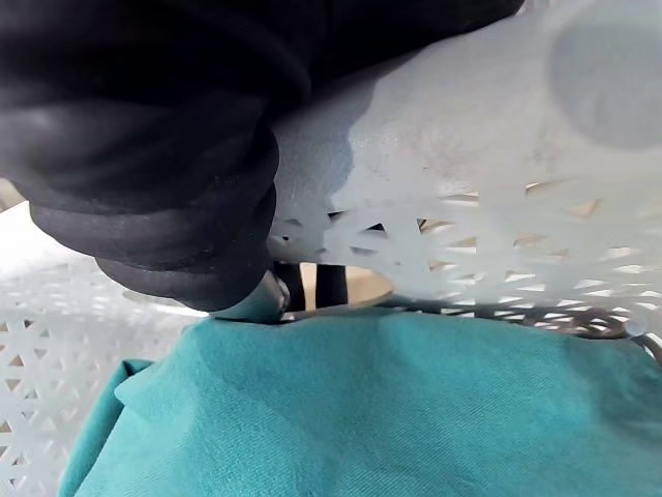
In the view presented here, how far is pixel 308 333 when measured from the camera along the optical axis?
0.094 meters

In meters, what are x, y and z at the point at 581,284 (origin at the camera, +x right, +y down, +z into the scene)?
(0.074, 0.007, 0.088)

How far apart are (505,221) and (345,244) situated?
0.039 meters

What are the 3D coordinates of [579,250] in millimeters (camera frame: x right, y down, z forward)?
(66, -2, 79)

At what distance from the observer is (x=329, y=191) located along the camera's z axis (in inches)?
2.66

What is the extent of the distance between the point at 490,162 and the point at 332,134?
34 mm

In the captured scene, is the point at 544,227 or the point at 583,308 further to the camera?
the point at 583,308

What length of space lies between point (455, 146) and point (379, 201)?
0.061ft

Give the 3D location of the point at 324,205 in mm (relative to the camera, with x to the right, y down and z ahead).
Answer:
(1, -12, 70)

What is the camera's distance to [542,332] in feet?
0.310

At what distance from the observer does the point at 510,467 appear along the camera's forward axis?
0.278 ft

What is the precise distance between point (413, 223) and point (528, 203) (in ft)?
0.088

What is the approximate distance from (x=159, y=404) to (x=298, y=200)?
0.247 ft

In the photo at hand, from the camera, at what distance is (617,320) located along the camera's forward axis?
0.104 m

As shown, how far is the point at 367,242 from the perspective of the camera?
0.268ft

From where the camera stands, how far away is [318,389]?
8.7 centimetres

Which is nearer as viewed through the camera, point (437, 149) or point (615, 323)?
point (437, 149)

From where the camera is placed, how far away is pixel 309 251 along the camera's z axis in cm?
8.8

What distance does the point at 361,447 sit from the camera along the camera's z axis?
0.083 metres

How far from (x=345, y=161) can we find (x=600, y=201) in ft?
0.189

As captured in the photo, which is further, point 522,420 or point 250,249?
point 522,420
